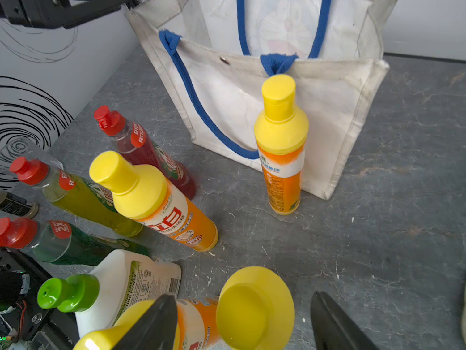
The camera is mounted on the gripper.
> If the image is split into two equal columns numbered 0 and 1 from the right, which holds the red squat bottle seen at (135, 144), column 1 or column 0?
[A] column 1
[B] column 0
A
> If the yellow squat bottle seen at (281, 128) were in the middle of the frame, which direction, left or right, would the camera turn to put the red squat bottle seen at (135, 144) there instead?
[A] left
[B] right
A
